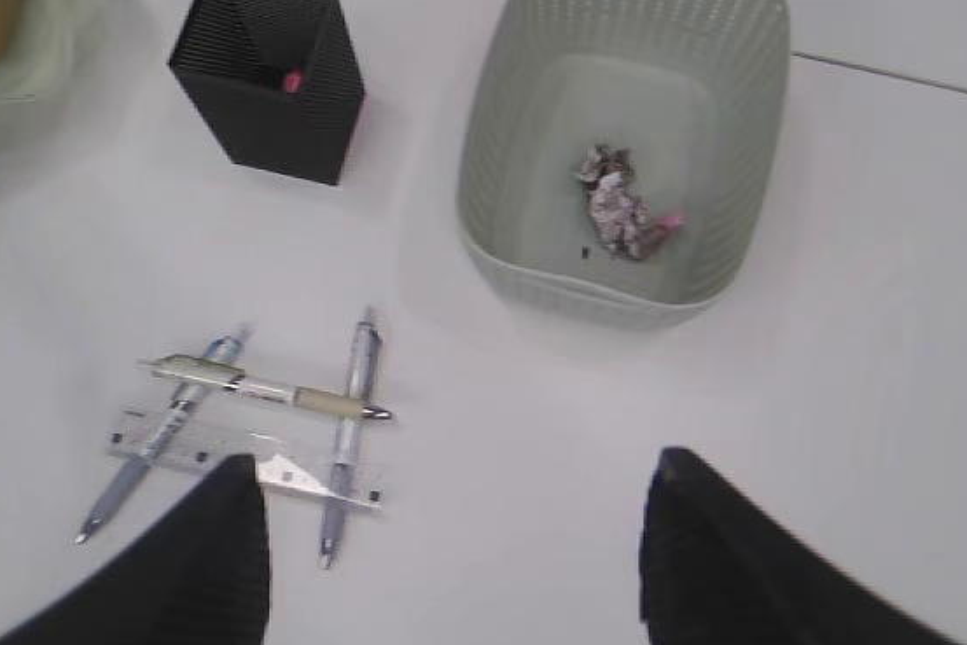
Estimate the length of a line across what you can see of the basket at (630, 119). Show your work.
True size ≈ 16.1 cm
Edges: (476, 91), (774, 160)
Size in the image = √((774 − 476)² + (160 − 91)²) = 306 px
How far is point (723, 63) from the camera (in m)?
0.53
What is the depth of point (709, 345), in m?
0.50
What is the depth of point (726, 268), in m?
0.45
